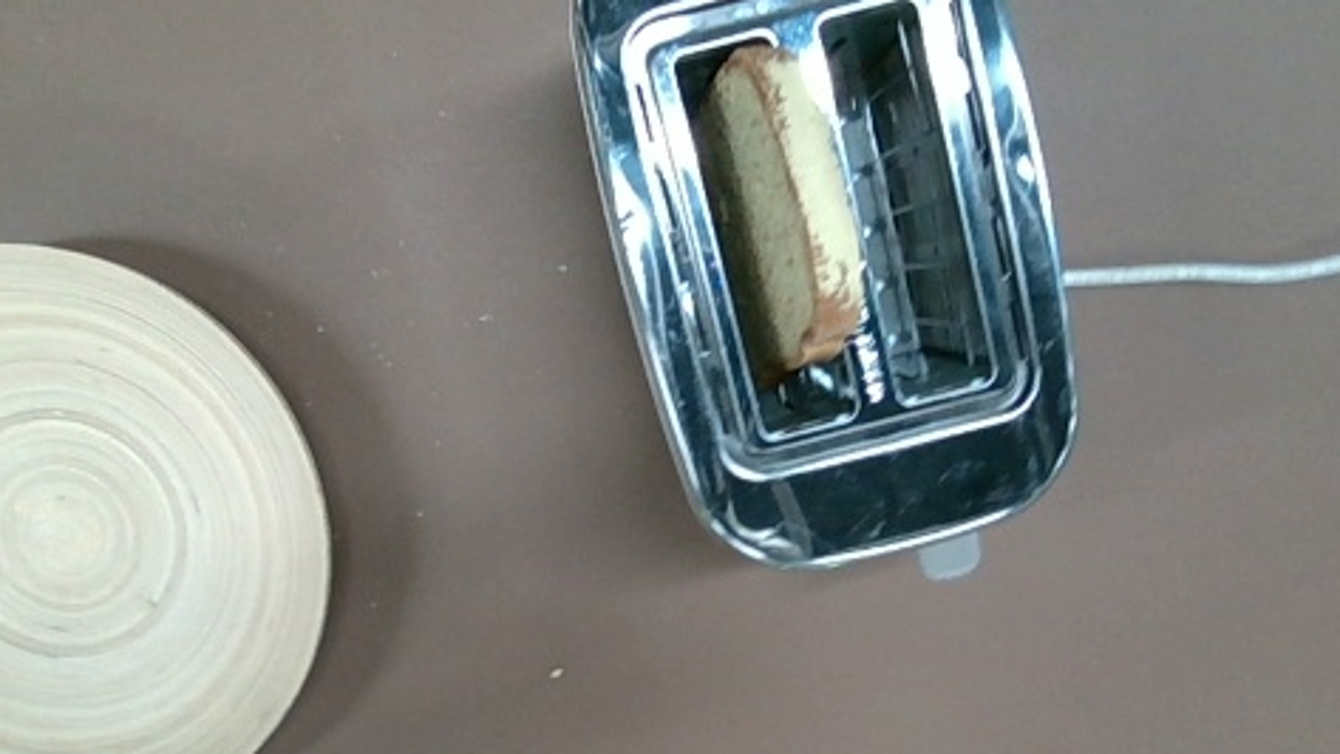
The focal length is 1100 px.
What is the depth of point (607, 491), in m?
0.590
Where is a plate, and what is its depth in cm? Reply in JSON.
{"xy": [43, 528], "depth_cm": 56.2}
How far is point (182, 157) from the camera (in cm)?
55.9
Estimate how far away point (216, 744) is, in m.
0.571
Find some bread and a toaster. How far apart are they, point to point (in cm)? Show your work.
Bread: at (788, 242), depth: about 37.2 cm
Toaster: at (1018, 242), depth: about 39.5 cm
Gap across the image: about 8.5 cm
Depth gap = 39.5 - 37.2 = 2.3 cm
Total distance = sqrt(gap across the image^2 + depth gap^2) = sqrt(8.5^2 + 2.3^2) = 8.8 cm
